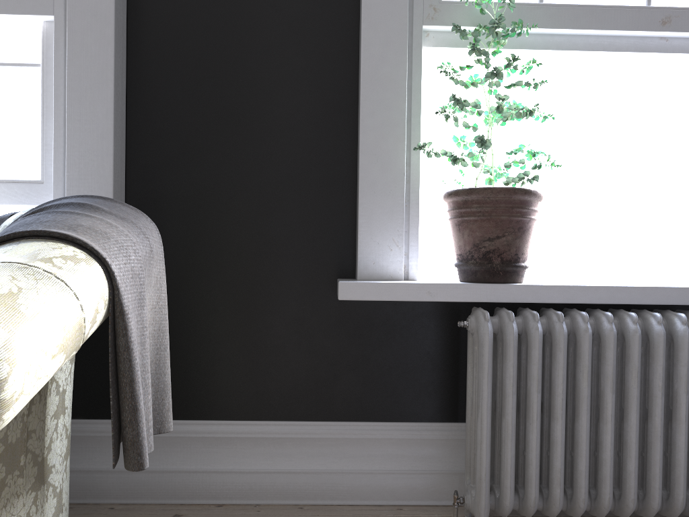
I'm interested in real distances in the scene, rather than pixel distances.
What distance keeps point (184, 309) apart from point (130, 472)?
68cm

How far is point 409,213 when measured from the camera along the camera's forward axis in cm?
233

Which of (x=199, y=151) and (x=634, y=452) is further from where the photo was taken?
(x=199, y=151)

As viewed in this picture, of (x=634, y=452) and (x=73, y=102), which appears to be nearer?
(x=634, y=452)

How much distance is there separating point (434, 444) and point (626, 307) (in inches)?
38.2

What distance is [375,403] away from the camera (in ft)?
8.02

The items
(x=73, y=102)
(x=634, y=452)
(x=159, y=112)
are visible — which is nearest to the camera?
(x=634, y=452)

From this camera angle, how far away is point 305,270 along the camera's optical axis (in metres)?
2.43

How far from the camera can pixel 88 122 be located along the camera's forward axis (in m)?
2.25

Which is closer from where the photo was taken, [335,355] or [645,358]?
[645,358]

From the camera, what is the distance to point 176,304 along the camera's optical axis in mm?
2416

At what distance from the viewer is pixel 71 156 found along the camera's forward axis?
2256 millimetres

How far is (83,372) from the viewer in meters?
2.41

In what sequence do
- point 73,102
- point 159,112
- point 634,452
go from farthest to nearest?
point 159,112
point 73,102
point 634,452

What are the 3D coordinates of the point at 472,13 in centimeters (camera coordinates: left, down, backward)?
(-50, -99, -231)

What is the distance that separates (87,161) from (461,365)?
5.49ft

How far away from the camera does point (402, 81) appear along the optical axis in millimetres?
2282

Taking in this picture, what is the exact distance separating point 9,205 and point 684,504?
2.74 meters

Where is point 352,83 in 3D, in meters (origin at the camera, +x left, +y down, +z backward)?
(-0.03, -0.76, -2.41)

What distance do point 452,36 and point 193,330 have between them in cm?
157

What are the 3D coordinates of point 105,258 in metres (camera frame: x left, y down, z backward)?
(0.43, -0.02, -1.08)

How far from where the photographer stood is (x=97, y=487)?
2378 millimetres

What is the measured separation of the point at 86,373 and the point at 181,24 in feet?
4.77
